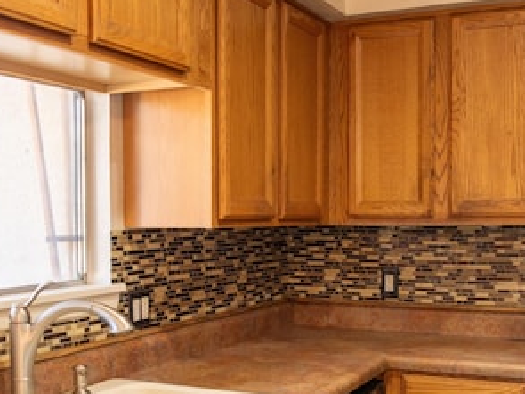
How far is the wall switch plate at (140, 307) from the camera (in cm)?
238.9
